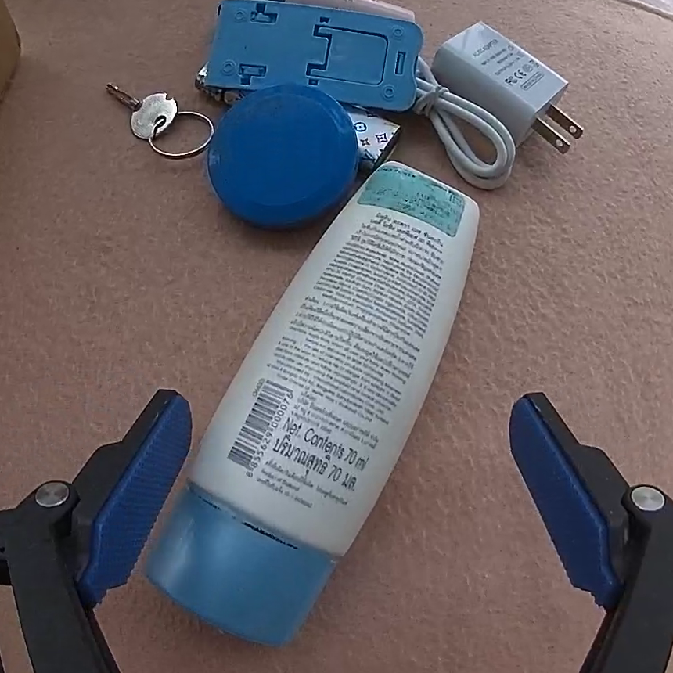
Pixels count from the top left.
Can you estimate how wide the white bottle seen at 304,439 actually is? 2 inches
Tell me the distance between the camera and the white bottle seen at 304,439. 4 inches
